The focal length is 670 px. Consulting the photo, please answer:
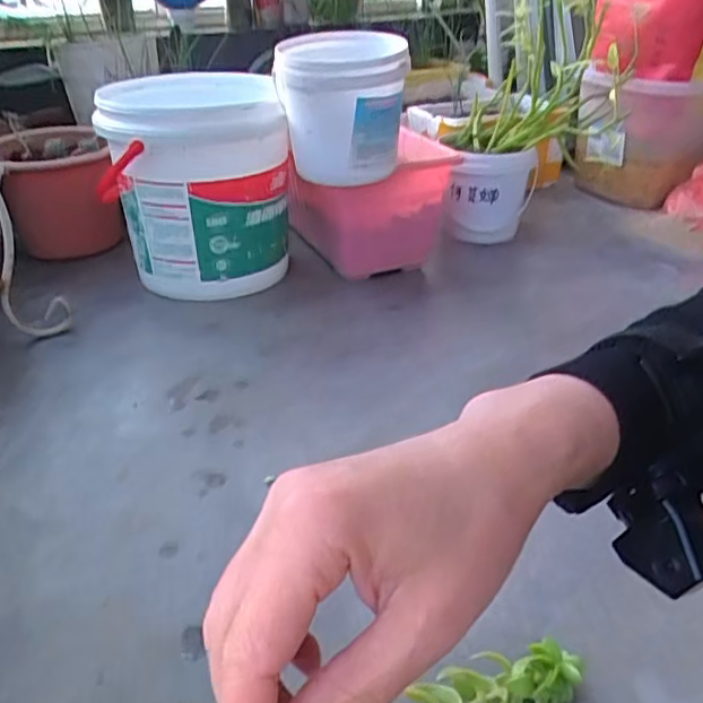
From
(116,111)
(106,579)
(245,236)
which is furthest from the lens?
(245,236)

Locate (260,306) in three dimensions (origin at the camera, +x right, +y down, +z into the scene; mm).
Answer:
(-126, -62, 930)

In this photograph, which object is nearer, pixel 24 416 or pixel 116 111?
pixel 24 416

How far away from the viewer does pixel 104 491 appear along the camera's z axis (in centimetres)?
61.5

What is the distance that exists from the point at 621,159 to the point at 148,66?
2.697ft

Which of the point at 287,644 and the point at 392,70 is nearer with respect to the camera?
the point at 287,644

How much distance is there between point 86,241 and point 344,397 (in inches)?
19.39

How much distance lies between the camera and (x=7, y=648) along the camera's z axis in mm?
489

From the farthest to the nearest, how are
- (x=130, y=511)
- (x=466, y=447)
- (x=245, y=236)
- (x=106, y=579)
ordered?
(x=245, y=236)
(x=130, y=511)
(x=106, y=579)
(x=466, y=447)

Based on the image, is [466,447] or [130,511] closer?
[466,447]

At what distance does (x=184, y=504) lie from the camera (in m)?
0.597

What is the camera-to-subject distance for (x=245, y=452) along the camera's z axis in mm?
670

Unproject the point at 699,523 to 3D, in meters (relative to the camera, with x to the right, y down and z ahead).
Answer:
(0.130, 0.064, 0.251)

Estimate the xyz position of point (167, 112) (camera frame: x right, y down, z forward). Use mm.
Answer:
(-218, -284, 797)

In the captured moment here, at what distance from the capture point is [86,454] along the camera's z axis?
66.2cm

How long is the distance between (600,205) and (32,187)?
0.979m

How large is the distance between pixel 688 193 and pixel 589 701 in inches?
37.64

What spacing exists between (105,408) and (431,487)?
602 mm

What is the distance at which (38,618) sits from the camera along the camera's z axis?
20.03 inches

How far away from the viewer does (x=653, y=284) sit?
944mm

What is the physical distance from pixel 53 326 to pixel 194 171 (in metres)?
0.265

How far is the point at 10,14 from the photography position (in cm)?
96.8

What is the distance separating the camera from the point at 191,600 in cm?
50.6
